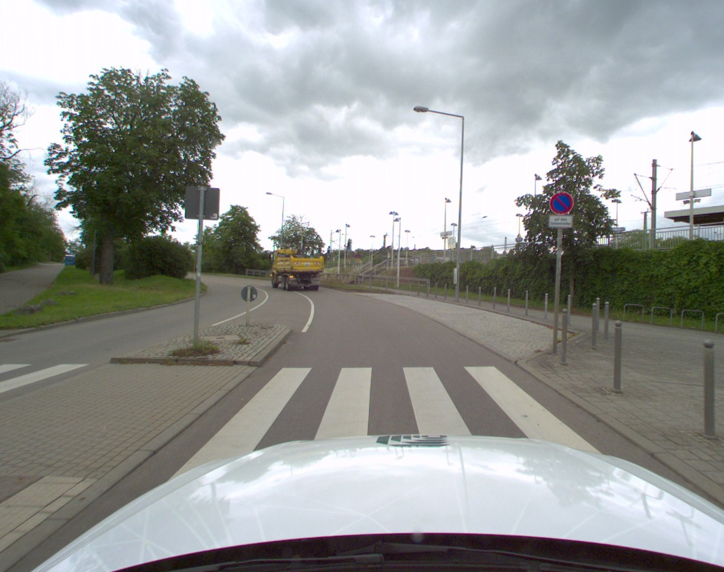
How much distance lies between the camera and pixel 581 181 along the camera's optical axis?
21.4 m

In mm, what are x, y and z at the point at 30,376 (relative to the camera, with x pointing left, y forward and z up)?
(4954, 7153, -1331)

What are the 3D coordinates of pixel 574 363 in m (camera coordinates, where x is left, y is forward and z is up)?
(-3.55, 6.88, -1.26)

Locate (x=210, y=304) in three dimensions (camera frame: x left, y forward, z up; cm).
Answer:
(710, 2158, -85)

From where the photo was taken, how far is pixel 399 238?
36721 mm

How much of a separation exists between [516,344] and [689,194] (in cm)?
1870

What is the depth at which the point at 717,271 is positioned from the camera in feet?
59.0

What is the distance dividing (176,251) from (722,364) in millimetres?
38368

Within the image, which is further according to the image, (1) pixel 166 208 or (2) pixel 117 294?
(1) pixel 166 208

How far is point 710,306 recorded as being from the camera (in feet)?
60.1

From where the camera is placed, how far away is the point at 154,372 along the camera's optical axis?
7072mm

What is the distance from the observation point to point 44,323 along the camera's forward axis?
12.7 m

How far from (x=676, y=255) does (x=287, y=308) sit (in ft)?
61.5

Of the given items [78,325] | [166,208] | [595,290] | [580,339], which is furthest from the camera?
[166,208]

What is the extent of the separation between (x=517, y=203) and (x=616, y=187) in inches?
205

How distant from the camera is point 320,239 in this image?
205 feet

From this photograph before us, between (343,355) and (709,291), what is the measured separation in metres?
19.4

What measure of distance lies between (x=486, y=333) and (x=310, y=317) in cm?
670

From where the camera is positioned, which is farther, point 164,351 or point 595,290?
point 595,290

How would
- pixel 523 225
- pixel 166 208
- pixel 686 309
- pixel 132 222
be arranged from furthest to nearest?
pixel 166 208
pixel 132 222
pixel 523 225
pixel 686 309

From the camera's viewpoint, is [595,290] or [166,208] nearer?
[595,290]

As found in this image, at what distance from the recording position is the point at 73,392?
599cm

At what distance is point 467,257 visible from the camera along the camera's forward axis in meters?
34.2
